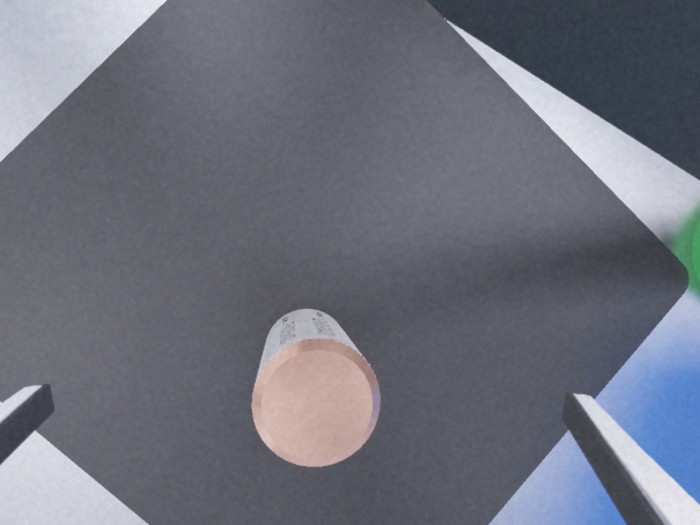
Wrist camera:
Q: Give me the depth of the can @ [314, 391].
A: I'd estimate 21.0 centimeters.
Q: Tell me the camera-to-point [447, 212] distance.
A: That's 35.4 centimeters.
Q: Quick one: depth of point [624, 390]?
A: It's 37.3 centimeters away.
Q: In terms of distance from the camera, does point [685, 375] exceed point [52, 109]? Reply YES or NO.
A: YES
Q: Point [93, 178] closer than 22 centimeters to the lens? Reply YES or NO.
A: NO
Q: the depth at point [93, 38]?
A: The depth is 32.8 centimeters.
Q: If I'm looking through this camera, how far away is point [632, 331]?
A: About 37.1 centimeters.
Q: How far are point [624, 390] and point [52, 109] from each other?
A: Roughly 42.9 centimeters in a straight line.
